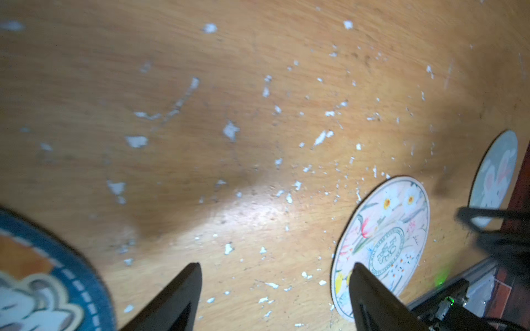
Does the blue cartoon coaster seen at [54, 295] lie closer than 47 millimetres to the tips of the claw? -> no
